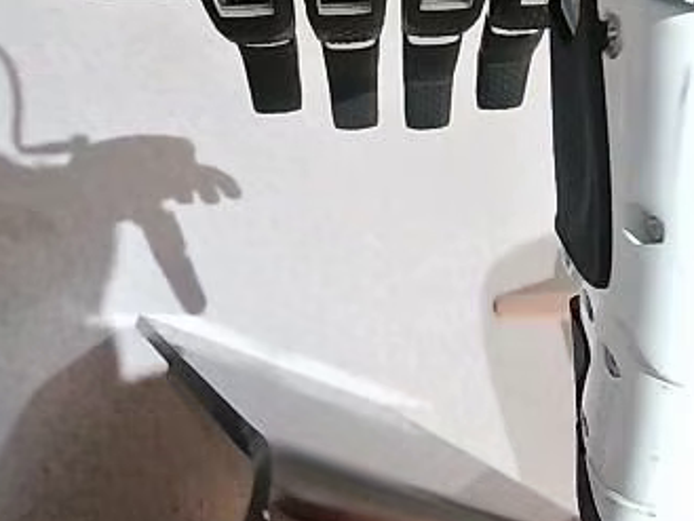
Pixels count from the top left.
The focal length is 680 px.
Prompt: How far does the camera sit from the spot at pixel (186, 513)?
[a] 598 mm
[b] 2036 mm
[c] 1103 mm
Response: a

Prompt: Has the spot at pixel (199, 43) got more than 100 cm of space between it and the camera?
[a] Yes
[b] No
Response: b

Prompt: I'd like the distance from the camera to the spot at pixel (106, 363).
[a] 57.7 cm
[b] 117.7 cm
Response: a

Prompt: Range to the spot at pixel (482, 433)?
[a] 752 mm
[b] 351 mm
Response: a

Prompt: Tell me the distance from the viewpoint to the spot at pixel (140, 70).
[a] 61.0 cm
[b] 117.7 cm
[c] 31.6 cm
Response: a

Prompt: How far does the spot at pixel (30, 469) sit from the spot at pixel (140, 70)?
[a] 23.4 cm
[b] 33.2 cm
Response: b

